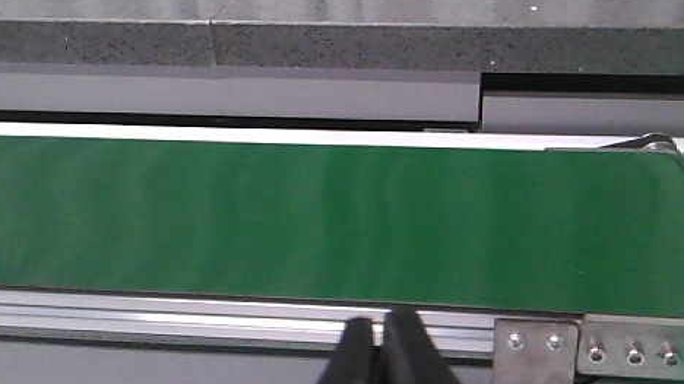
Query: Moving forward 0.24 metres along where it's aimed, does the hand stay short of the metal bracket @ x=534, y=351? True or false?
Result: false
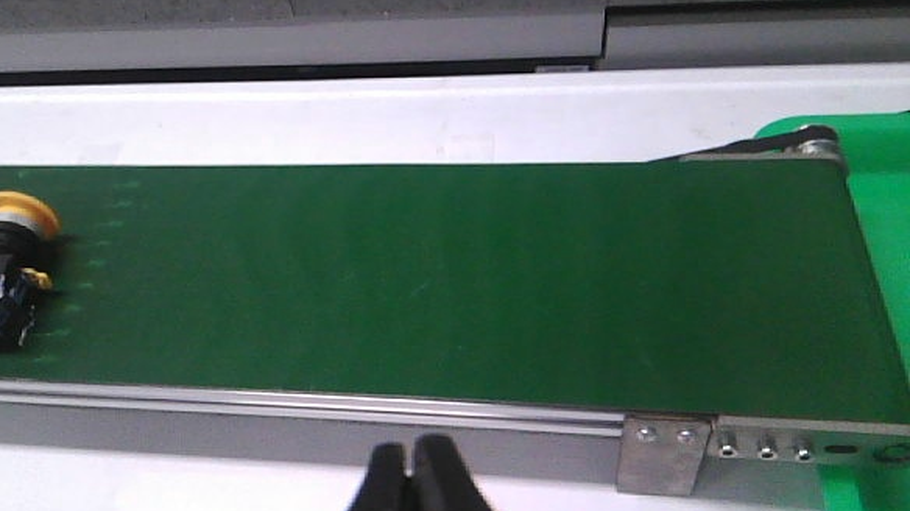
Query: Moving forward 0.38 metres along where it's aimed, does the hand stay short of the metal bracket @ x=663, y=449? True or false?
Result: false
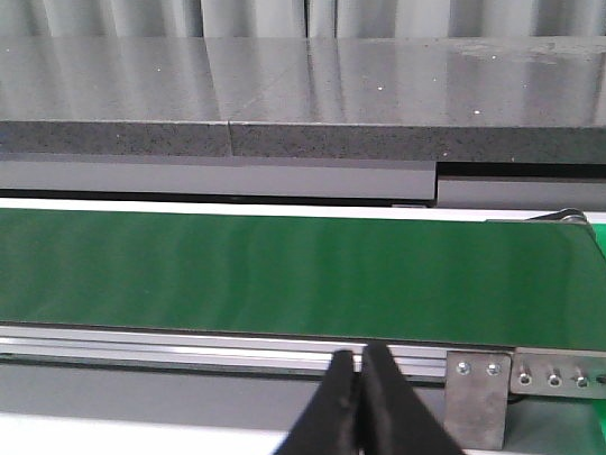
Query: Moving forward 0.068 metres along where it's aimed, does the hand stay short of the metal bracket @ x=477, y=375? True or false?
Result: true
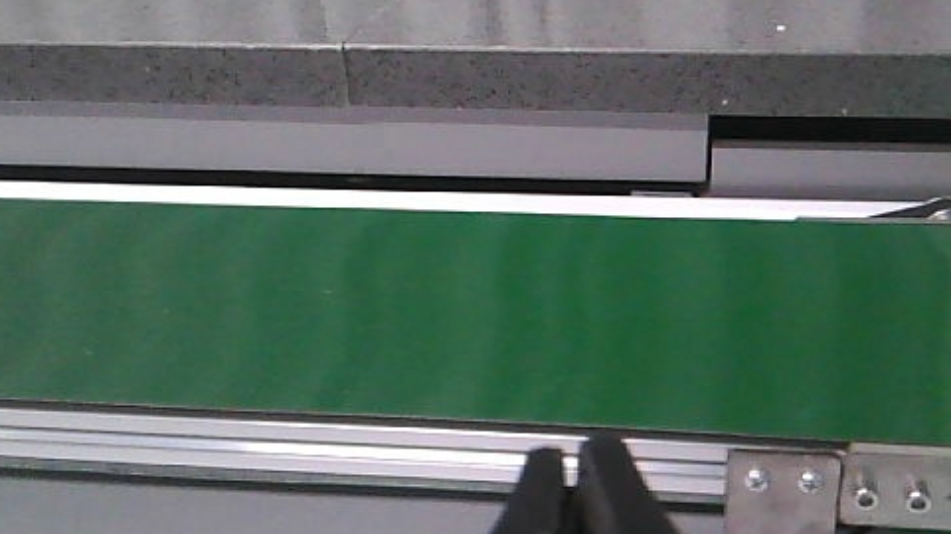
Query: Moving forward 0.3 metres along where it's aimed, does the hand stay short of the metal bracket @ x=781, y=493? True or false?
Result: false
